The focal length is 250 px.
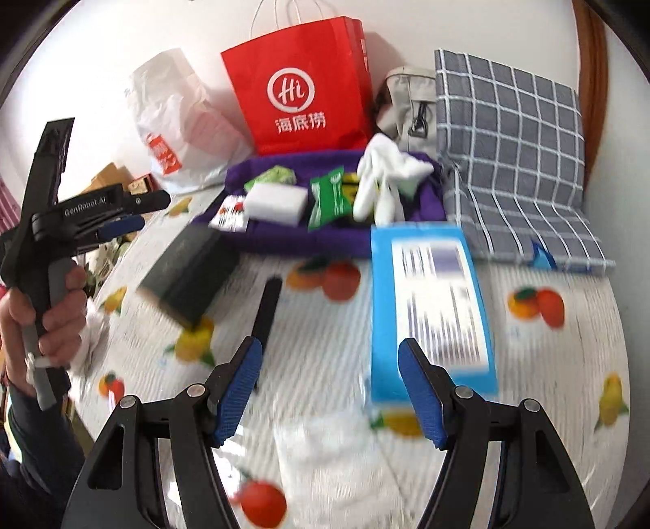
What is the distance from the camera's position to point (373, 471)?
0.496 ft

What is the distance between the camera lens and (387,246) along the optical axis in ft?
0.69

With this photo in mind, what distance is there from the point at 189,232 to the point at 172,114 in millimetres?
261

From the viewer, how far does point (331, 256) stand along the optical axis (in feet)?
0.96

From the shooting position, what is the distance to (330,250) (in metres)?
0.28

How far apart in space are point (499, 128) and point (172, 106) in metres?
0.53

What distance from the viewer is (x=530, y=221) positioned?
9.79 inches

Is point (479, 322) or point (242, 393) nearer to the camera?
point (242, 393)

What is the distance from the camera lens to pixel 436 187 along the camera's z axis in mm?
293

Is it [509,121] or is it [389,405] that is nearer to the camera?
[389,405]

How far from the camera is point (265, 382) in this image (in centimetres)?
21.5

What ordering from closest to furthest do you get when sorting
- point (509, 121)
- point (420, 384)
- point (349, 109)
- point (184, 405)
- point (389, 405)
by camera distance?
point (184, 405) → point (420, 384) → point (389, 405) → point (509, 121) → point (349, 109)

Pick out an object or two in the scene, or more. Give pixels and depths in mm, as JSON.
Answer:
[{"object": "red paper bag", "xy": [301, 81], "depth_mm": 314}, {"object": "white bed sheet", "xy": [528, 366], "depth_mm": 169}, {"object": "grey pillow", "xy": [508, 155], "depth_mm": 257}, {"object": "light-blue box", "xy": [427, 293], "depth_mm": 176}]

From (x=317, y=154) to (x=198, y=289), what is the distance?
0.971 feet

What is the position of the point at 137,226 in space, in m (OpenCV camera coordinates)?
(-0.216, -0.056, 0.215)

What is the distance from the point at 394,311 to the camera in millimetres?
174

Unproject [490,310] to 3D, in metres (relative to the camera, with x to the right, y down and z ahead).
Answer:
(0.160, 0.034, 0.213)

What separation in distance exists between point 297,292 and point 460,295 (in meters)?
0.17
